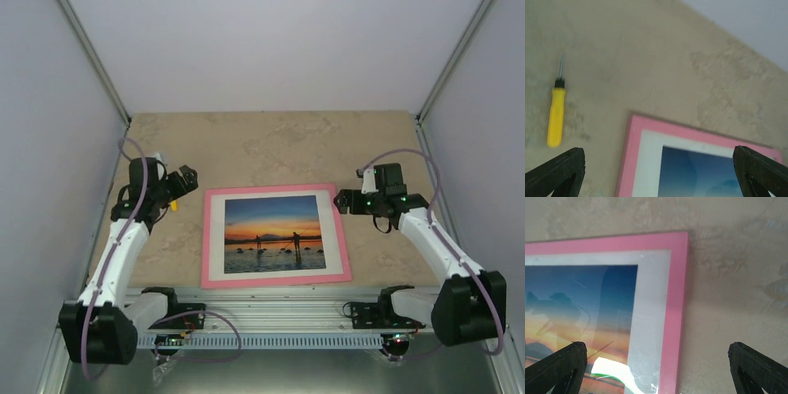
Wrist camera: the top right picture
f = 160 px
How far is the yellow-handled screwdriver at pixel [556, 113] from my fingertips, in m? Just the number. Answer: 0.195
